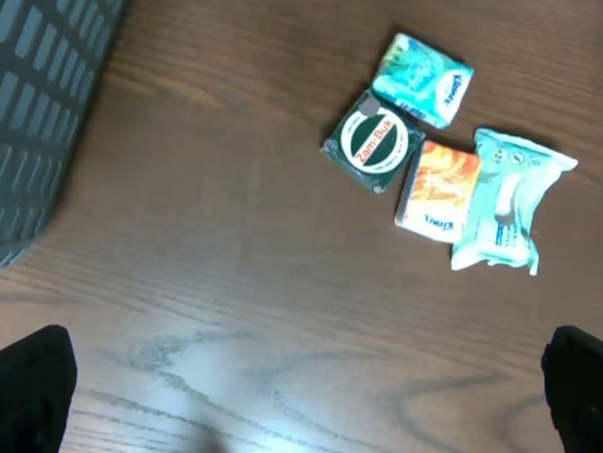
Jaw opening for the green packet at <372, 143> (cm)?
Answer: 6.2 centimeters
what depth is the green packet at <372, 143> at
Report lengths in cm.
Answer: 40.2 centimeters
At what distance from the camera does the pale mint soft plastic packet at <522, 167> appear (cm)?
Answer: 40.0 centimeters
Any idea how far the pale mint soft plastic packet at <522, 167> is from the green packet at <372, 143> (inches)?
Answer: 4.9 inches
